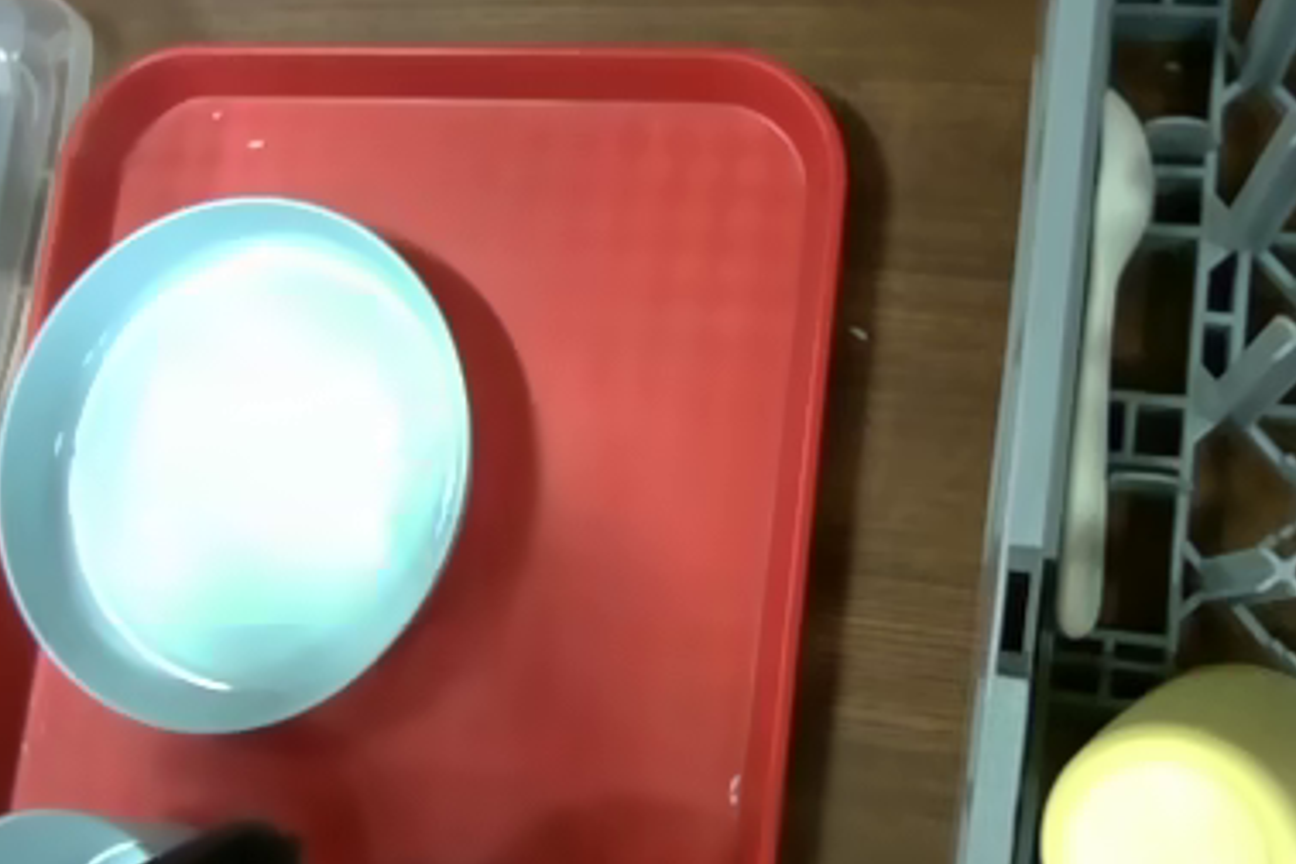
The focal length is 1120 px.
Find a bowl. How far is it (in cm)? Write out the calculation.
Location: (234, 468)
Opposite edges: (233, 200), (233, 732)
Span in the image = 732 − 200 = 532 px
Real span ≈ 18.3 cm
Depth = focal length × real span / span in the image = 1120 × 18.3 / 532 = 38.5 cm
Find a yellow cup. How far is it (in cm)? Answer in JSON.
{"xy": [1215, 793], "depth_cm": 22.9}
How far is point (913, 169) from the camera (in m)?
0.369
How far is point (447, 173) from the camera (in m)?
0.396
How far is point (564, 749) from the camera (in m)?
0.362
